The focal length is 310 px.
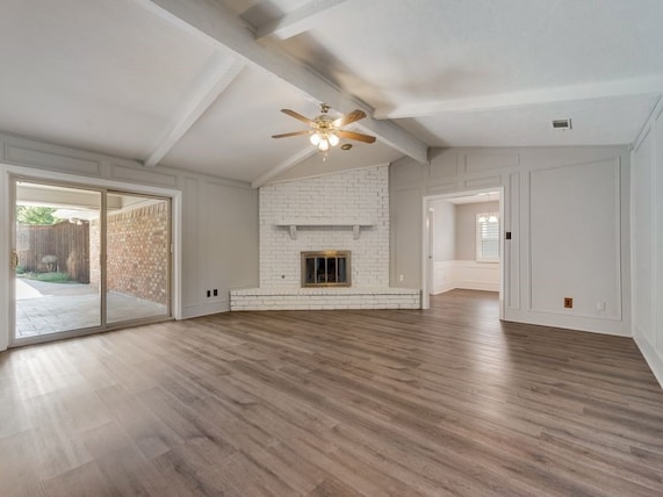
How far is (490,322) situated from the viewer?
14.8ft

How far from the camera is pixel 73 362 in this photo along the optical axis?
10.2 feet

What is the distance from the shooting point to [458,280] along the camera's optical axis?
821 centimetres

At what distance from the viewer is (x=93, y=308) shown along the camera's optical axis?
4465 millimetres

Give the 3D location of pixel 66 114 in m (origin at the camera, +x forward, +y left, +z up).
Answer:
(3.25, 2.72, 1.38)

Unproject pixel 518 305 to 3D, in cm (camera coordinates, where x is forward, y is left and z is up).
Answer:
(450, -281, -86)

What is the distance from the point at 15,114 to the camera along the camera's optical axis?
3.18 meters

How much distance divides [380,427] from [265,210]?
4.78m

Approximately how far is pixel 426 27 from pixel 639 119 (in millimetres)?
2543

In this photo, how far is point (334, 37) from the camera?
248 centimetres

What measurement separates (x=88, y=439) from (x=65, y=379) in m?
1.22

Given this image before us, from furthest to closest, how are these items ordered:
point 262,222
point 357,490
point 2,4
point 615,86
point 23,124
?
point 262,222, point 23,124, point 615,86, point 2,4, point 357,490

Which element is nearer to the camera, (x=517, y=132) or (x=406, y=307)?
(x=517, y=132)

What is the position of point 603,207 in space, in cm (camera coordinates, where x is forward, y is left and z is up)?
(386, -354, 53)

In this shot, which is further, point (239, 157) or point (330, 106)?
point (239, 157)

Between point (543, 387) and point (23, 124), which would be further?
point (23, 124)

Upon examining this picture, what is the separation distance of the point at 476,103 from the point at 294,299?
160 inches

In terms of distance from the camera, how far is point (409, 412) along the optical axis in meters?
2.07

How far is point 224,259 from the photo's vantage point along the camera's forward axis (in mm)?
5553

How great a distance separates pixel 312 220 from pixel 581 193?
13.6 ft

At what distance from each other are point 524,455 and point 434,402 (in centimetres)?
64

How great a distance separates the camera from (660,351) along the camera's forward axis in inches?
98.4

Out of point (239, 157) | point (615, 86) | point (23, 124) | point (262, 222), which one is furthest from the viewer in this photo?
point (262, 222)
